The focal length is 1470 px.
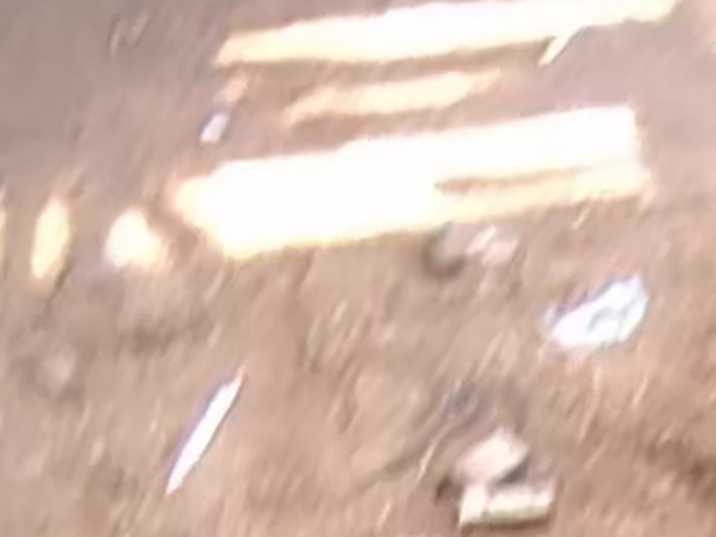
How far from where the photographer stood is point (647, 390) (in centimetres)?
174.1

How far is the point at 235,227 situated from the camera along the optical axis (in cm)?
203.5

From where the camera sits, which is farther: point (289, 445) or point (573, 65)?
point (573, 65)

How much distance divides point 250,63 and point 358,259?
47.9 cm

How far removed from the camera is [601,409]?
1.72 m

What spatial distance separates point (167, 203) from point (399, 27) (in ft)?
1.51

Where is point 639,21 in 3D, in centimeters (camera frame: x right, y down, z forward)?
(41.6, -36.4, 220.3)

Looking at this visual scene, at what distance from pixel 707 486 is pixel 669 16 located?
33.82 inches

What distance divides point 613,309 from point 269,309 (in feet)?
1.41

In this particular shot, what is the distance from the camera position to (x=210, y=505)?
5.388 feet

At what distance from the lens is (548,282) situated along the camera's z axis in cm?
188.3

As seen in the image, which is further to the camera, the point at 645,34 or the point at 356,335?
the point at 645,34

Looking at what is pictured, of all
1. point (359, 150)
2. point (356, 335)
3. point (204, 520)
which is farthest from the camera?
point (359, 150)

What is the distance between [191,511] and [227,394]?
16.4cm

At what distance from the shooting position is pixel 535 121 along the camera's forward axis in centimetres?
205.0

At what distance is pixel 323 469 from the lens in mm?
1709

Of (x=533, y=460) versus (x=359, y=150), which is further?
(x=359, y=150)

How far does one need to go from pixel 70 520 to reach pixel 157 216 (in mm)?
531

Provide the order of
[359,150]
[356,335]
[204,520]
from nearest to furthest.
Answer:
1. [204,520]
2. [356,335]
3. [359,150]

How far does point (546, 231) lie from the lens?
6.403 ft

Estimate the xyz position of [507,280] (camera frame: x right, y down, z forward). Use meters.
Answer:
(0.191, 0.016, 1.888)

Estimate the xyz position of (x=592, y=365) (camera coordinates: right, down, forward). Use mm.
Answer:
(285, 119, 1791)

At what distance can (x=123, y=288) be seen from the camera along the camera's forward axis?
1.89 metres
